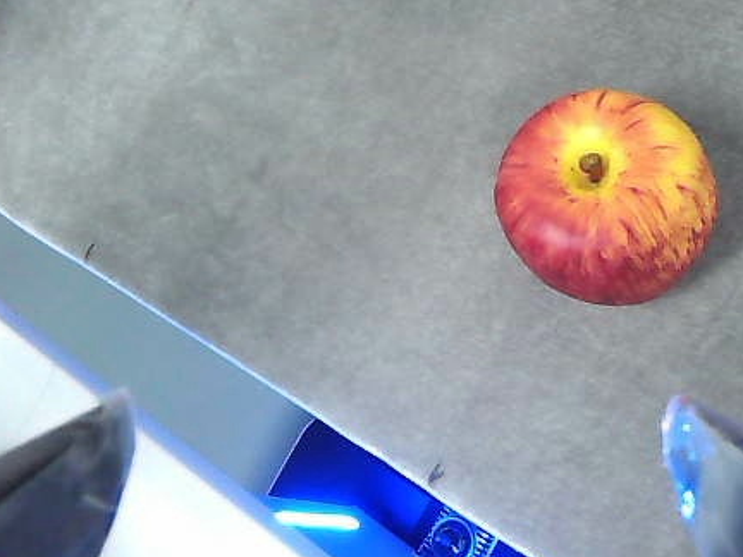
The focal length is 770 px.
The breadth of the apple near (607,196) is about 7.2 cm.
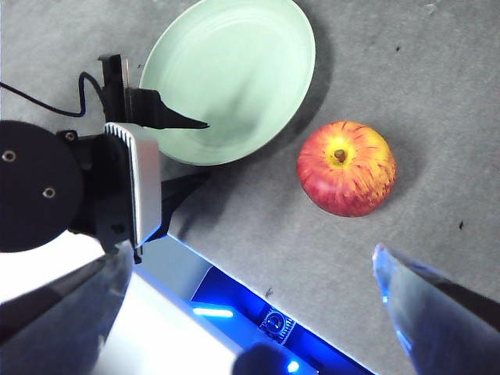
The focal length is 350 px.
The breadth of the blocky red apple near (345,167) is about 7.2 cm.
